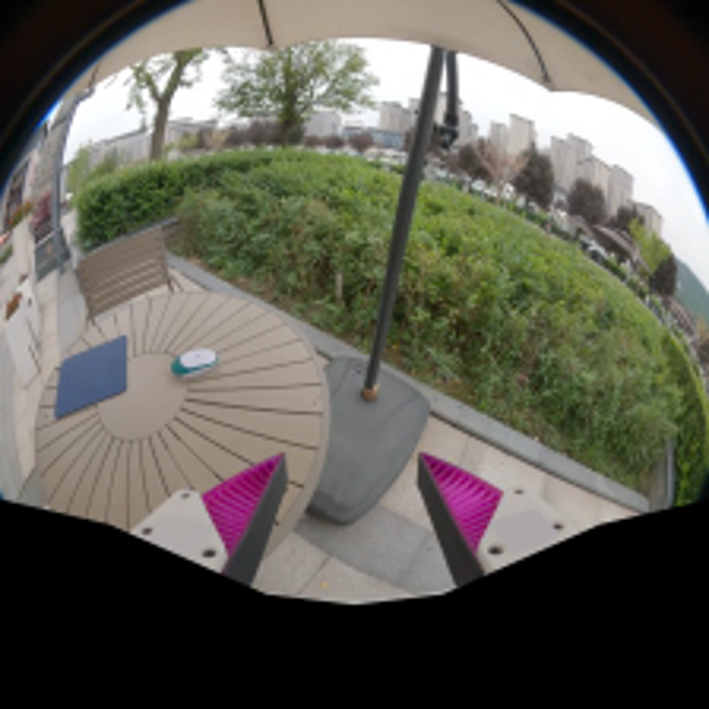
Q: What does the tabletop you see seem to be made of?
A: It seems to be made of wood or wood-like slats.
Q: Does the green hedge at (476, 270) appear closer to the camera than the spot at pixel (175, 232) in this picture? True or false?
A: true
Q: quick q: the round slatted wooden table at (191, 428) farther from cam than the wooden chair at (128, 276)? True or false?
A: false
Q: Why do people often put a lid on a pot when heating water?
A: A lid keeps the heat in, so the water boils sooner.
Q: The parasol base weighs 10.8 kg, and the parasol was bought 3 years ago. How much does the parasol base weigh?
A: The parasol base weighs 10.8 kg.
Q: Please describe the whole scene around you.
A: I'm outdoors on a paved patio, with my two gripper fingers in front of a round slatted table that holds a flat blue mat and a small white and teal object. A parasol on a dark pole stands beside the table, and a slatted chair is on its far side. Beyond a wide green hedge there are trees and tall buildings under a pale sky.
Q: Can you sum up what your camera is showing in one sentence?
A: I see a round slatted patio table under a parasol, with a blue mat and a small white and teal object on it, beside a green hedge.
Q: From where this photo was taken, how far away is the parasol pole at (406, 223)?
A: about 74.6 cm
